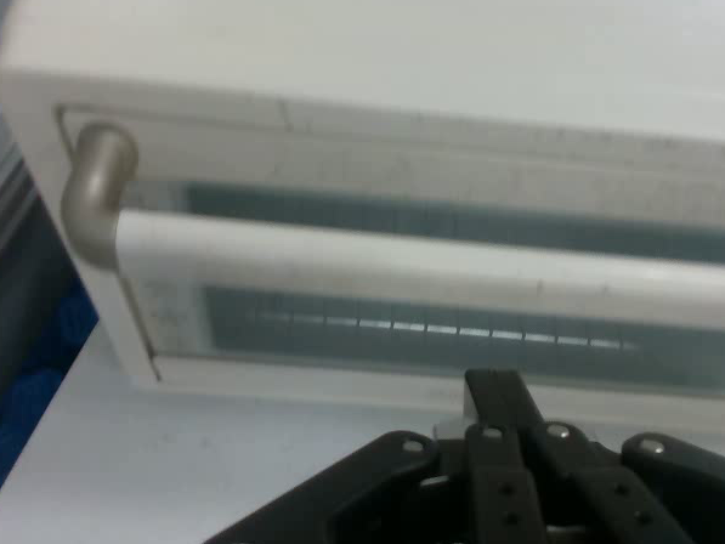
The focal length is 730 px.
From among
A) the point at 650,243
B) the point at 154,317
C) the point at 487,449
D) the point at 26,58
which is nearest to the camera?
the point at 487,449

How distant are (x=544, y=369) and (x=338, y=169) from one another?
27.6 centimetres

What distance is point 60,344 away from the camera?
0.757m

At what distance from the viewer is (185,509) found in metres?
0.490

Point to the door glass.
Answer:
[469,333]

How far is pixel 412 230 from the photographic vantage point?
308mm

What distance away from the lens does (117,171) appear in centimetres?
26.0

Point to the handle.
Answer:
(408,260)

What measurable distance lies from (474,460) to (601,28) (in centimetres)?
22.0

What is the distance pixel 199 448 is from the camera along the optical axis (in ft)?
1.685

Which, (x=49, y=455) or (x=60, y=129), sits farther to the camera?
(x=49, y=455)

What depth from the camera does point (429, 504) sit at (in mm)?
128

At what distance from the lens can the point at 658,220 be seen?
298 mm

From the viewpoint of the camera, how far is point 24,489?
498mm

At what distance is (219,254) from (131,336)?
0.600ft

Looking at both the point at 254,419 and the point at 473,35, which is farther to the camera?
the point at 254,419

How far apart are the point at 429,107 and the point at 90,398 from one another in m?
0.382

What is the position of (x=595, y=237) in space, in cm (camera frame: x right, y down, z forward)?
(9.8, -1.5, 30.9)

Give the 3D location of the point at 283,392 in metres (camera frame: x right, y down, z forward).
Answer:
(-0.052, 0.080, 0.486)
